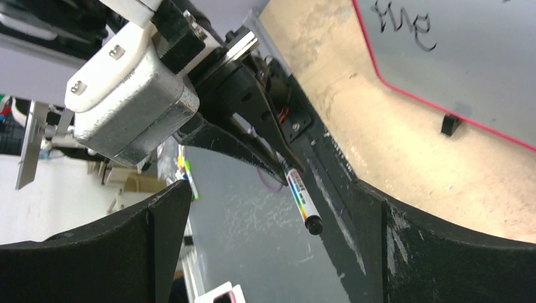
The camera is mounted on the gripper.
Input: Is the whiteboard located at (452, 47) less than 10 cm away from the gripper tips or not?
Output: no
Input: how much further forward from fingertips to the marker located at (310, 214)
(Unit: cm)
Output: approx. 0.7 cm
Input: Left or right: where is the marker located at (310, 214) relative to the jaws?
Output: right
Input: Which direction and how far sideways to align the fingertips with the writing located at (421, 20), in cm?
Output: right 13.9 cm
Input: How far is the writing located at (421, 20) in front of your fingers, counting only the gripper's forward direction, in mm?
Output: approx. 180 mm
